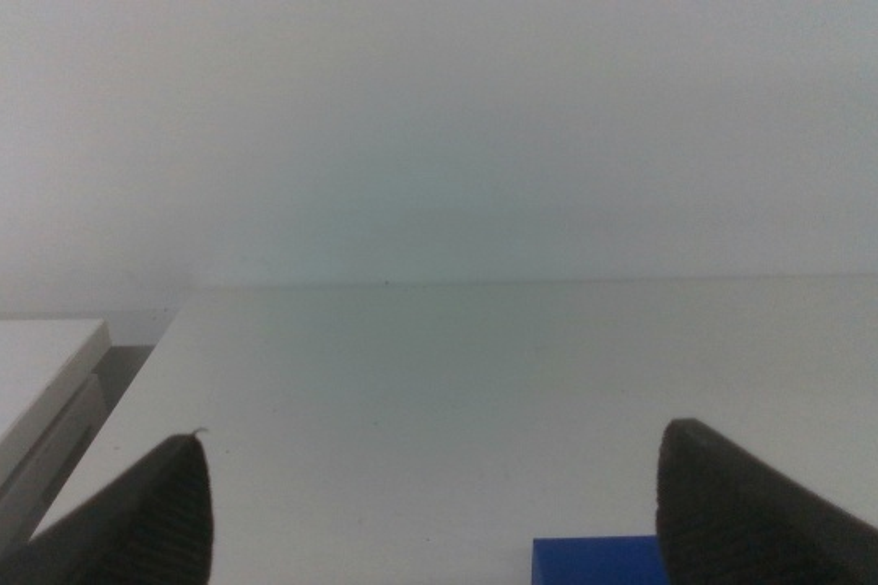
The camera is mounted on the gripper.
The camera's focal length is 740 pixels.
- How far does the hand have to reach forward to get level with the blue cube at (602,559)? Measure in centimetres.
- Close to 14.1cm.
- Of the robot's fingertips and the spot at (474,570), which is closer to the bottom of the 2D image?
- The spot at (474,570) is nearer the bottom of the 2D image than the robot's fingertips.
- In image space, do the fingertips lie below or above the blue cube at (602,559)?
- The fingertips appear above the blue cube at (602,559) in the photo.
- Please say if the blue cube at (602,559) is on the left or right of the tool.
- It's right for the blue cube at (602,559).
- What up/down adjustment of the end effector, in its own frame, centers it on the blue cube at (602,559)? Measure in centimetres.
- 13.6cm down relative to the gripper axis.
